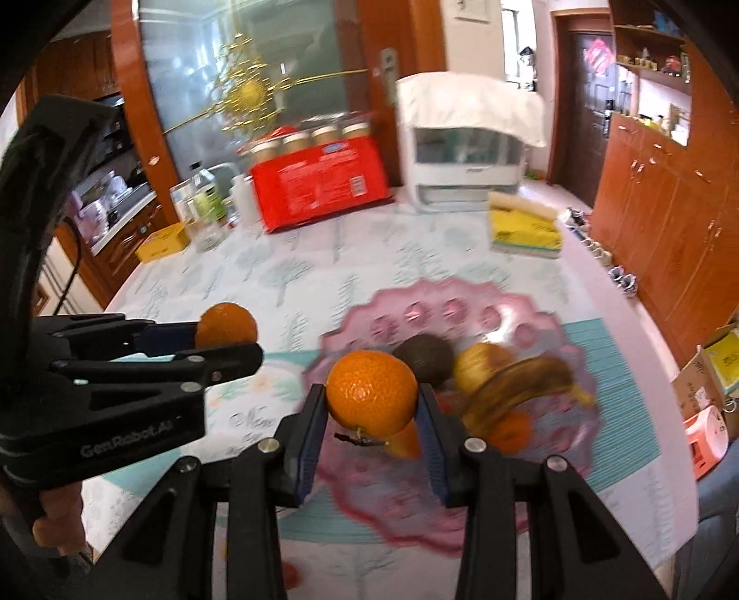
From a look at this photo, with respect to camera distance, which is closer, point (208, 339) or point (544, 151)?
point (208, 339)

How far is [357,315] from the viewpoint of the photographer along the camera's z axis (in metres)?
0.295

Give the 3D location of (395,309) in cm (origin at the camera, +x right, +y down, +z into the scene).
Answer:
(2.7, -0.9, 31.1)

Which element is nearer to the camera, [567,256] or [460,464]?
[460,464]

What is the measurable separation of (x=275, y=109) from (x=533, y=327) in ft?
2.413

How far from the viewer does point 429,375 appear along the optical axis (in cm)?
25.6

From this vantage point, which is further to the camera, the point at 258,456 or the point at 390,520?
the point at 390,520

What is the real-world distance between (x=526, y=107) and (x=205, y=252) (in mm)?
772

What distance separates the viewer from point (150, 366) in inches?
3.04

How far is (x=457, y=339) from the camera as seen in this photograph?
0.310m

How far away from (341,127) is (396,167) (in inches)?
7.12

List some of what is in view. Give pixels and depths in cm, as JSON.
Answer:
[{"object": "pink bowl", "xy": [443, 305], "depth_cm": 31.5}, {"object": "yellow apple", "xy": [481, 364], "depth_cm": 24.2}, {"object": "browned banana", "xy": [522, 388], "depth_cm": 19.4}, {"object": "kiwi", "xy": [422, 357], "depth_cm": 26.0}]

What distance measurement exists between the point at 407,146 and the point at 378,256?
235 mm

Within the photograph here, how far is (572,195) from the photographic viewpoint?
223.0 centimetres

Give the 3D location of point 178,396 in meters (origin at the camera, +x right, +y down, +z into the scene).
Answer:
(-0.058, 0.024, 0.068)

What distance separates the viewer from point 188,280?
511 millimetres

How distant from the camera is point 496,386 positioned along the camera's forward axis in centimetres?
20.4

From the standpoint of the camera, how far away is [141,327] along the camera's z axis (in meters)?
0.120
